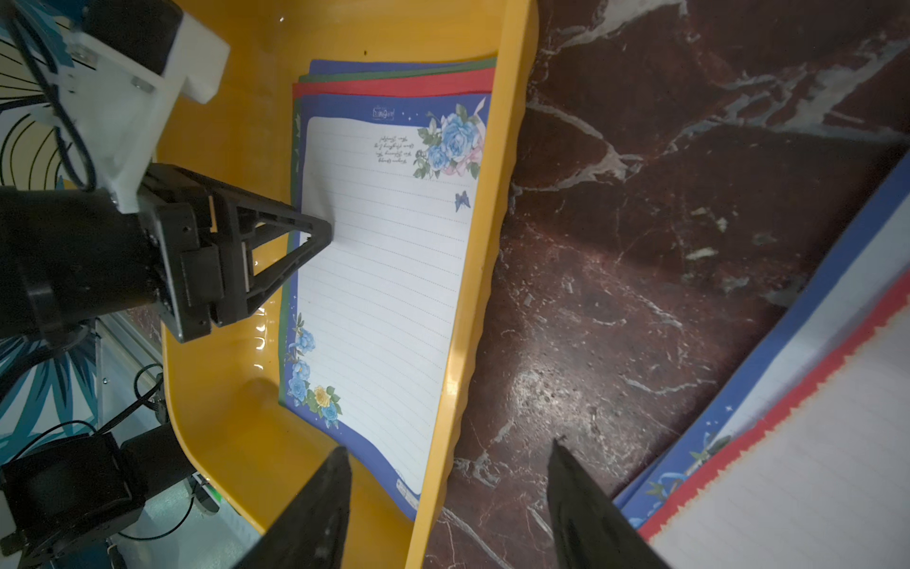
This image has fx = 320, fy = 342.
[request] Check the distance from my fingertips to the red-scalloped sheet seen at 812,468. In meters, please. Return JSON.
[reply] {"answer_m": 0.161}
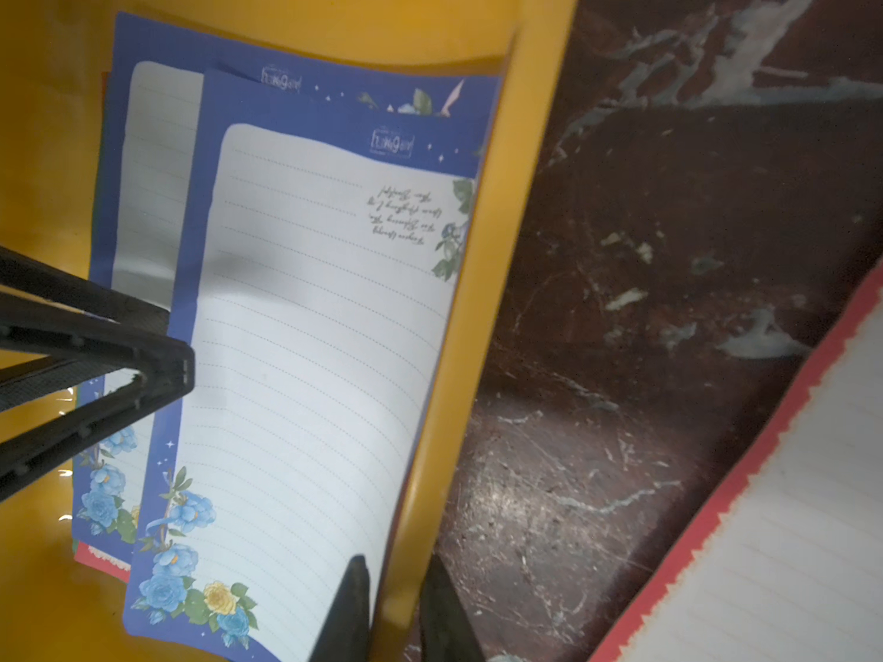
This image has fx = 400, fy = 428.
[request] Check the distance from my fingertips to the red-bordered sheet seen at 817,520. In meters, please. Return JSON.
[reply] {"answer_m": 0.121}
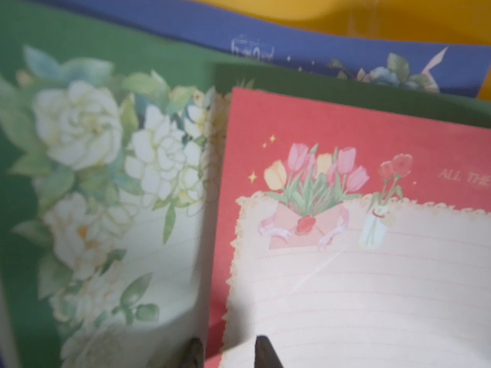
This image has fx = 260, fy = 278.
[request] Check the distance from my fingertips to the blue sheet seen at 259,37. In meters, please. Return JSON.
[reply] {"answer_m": 0.096}
